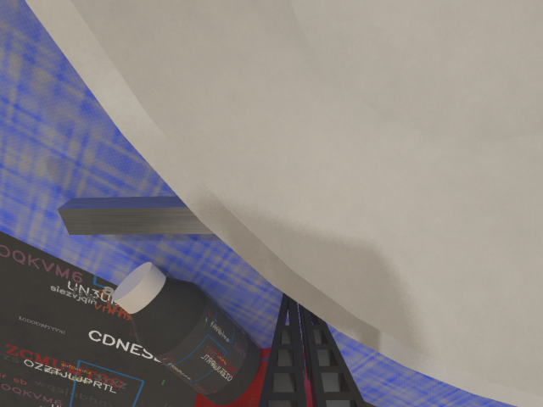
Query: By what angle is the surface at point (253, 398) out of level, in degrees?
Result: 90°
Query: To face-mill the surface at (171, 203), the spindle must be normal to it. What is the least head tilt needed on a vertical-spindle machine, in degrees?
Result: 88°
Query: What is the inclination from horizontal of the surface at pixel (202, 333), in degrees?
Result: 59°
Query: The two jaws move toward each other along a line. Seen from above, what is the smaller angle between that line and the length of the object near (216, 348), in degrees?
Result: 56°
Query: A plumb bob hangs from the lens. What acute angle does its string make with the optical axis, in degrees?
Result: 30°
